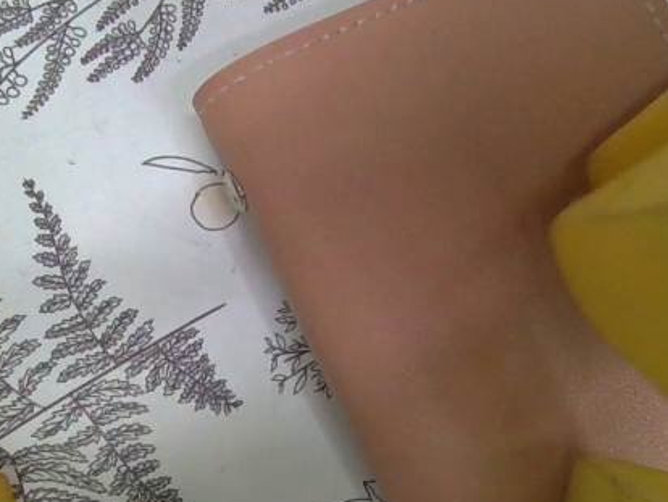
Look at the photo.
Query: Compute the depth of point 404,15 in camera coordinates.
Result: 98 millimetres
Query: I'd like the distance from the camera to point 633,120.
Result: 95 millimetres
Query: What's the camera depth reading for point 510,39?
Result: 101 millimetres
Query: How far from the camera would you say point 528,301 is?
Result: 97 millimetres
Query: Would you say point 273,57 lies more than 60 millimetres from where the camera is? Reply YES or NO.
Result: YES
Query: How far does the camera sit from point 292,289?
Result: 94 millimetres
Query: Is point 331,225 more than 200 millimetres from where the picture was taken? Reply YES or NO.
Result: NO
